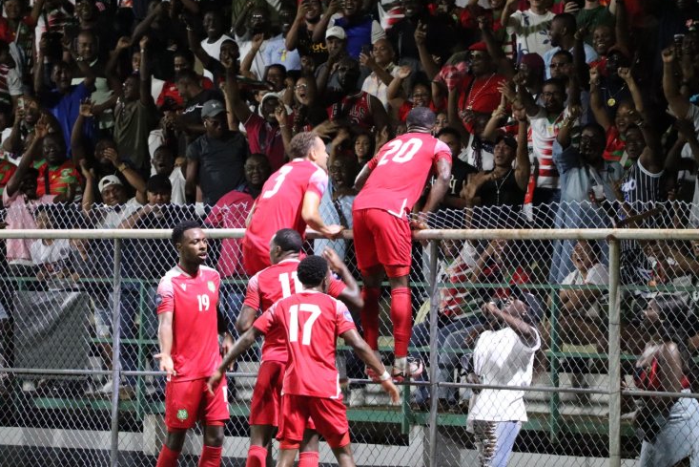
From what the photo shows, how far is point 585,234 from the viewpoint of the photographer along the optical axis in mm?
16171

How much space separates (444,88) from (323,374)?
933 centimetres

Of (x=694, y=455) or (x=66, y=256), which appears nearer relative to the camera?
(x=694, y=455)

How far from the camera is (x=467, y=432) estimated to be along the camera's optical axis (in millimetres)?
19088

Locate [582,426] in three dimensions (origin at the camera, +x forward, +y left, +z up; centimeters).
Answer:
(1888, -175, -145)

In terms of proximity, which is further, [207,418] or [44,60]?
[44,60]

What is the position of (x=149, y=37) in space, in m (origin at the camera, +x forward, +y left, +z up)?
(29.68, 2.37, 2.32)

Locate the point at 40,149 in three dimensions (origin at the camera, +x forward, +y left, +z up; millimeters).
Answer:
(28952, 3573, 970)

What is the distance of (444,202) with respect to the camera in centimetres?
2259

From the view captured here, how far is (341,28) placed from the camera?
26.9m

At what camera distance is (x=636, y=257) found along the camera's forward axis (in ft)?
61.6

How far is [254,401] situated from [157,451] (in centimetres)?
489

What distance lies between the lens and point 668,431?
17256 millimetres

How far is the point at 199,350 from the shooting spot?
17.9 meters

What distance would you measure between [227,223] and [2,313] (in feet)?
7.07

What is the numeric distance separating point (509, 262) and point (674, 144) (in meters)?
2.94

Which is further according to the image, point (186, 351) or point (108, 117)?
point (108, 117)

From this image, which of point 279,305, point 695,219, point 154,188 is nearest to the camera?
point 279,305

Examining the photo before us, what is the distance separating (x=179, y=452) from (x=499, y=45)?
8.56 m

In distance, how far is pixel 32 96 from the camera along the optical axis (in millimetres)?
30777

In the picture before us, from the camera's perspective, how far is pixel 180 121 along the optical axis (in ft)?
90.9

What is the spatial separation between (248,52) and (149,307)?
769 centimetres

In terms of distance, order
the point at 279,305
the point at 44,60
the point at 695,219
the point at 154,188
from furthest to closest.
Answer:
the point at 44,60
the point at 154,188
the point at 695,219
the point at 279,305
